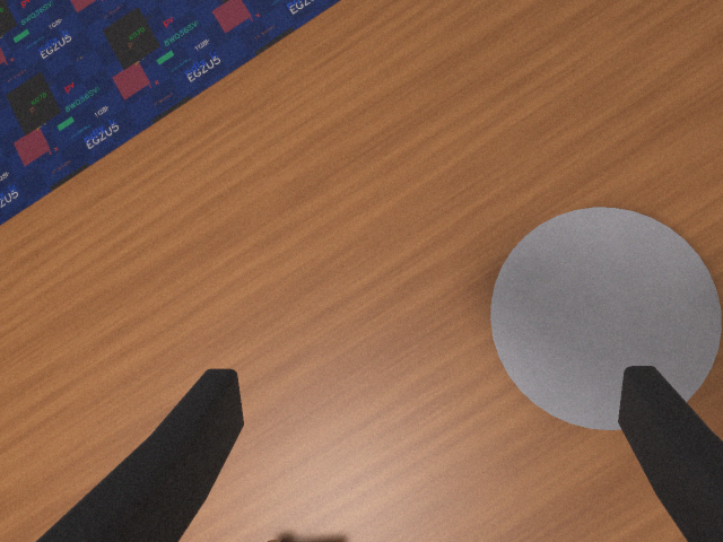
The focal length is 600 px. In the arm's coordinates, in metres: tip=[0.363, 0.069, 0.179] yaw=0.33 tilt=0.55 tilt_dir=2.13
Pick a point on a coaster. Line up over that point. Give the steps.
Coaster: at (602, 312)
Spot straight below the gripper: (472, 389)
Error right in the picture ≈ 0.051 m
Error up in the picture ≈ 0.029 m
Picture right, in the arm's axes = (cos(yaw), sin(yaw)) = (cos(0.33), sin(0.33)) = (0.946, 0.324)
Picture up, in the arm's axes = (-sin(yaw), cos(yaw)) = (-0.324, 0.946)
Move = error right × picture right + error up × picture up = 0.051 × (0.946, 0.324) + 0.029 × (-0.324, 0.946) = (0.039, 0.044) m
New position = tip + move = (0.363, 0.069) + (0.039, 0.044) = (0.402, 0.113) m
Length of the move = √(0.039² + 0.044²) = 0.059 m
Lined up to begin with (within 0.02 m)? 0.059 ≥ 0.02, so no
